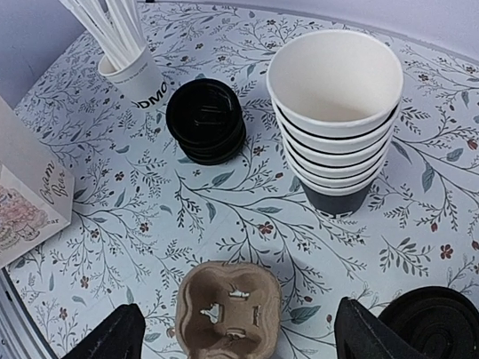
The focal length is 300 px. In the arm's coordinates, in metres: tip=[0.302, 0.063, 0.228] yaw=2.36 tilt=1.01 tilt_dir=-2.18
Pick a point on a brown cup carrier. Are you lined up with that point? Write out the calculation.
Brown cup carrier: at (228, 305)
Spot straight below the gripper: (295, 324)
Offset right in the image ≈ -0.070 m
Offset up in the image ≈ 0.025 m
Image right, in the arm's axes = (cos(yaw), sin(yaw)) = (cos(2.36), sin(2.36)) = (-0.710, 0.704)
Image up, in the arm's axes = (-sin(yaw), cos(yaw)) = (-0.704, -0.710)
Move = offset right × image right + offset up × image up = -0.070 × (-0.710, 0.704) + 0.025 × (-0.704, -0.710) = (0.032, -0.067) m
Goal = tip + move = (0.302, 0.063) + (0.032, -0.067) = (0.334, -0.004) m
Length of the move = √(0.032² + (-0.067)²) = 0.074 m
Lined up (within 0.02 m)? 0.074 ≥ 0.02, so no
